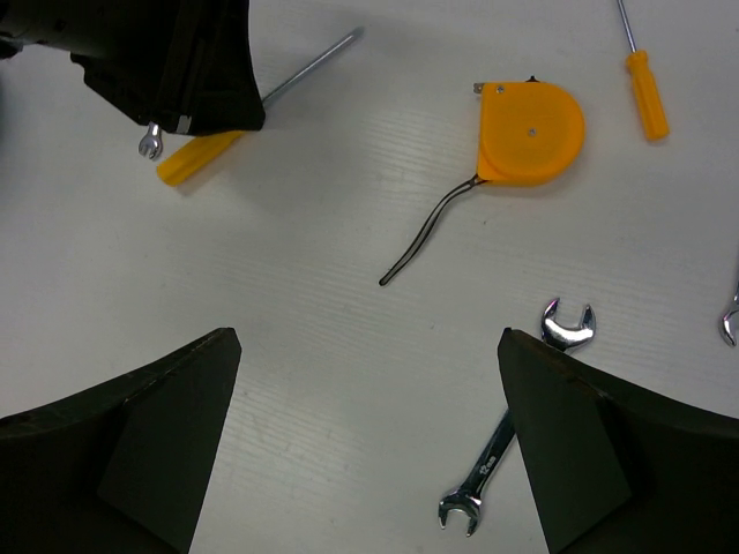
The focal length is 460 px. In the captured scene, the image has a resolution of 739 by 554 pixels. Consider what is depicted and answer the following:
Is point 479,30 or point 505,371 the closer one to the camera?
point 505,371

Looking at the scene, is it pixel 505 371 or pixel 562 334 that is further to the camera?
pixel 562 334

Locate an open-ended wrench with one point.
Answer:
[508, 433]

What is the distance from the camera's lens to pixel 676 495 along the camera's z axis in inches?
2.41

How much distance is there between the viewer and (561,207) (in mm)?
259

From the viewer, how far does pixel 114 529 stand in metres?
0.079

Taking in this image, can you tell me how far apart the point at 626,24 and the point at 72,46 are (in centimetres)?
28.2

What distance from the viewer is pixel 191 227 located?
0.306 m

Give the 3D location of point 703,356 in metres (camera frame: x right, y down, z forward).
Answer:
(0.181, 0.043, 0.240)

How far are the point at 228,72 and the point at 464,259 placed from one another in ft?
0.552

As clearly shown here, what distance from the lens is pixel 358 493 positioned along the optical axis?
10.72 inches

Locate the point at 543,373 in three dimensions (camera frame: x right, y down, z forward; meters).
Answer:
(0.042, 0.023, 0.108)

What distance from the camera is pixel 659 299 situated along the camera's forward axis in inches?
9.68

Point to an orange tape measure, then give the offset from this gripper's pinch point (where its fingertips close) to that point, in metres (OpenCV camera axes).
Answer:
(528, 129), offset (0.088, -0.100, 0.097)

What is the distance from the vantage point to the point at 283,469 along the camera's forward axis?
28.3 centimetres

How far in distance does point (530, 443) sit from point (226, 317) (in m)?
0.224

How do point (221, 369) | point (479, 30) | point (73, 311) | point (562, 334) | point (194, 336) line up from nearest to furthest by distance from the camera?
point (221, 369)
point (562, 334)
point (479, 30)
point (194, 336)
point (73, 311)

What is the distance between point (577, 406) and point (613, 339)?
0.185 meters

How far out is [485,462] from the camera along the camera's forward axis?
10.08 inches
